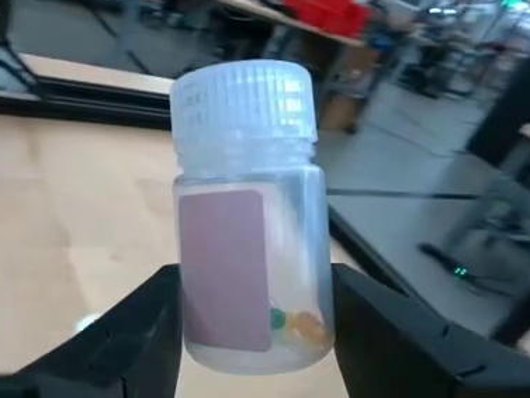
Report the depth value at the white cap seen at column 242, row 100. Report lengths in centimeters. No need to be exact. 9 cm
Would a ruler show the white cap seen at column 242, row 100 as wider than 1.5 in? no
